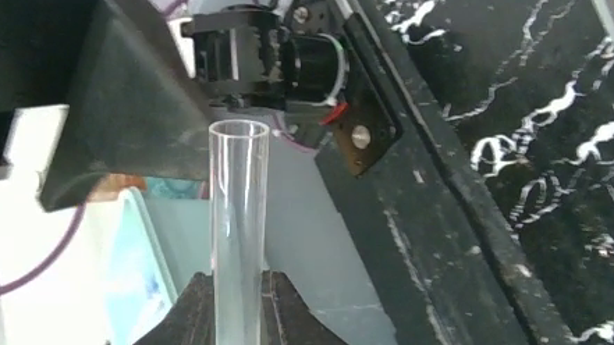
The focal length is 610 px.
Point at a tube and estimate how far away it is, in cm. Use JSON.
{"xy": [237, 135], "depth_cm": 12.7}
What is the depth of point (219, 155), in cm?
12.9
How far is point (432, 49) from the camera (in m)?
0.460
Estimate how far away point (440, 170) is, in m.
0.463
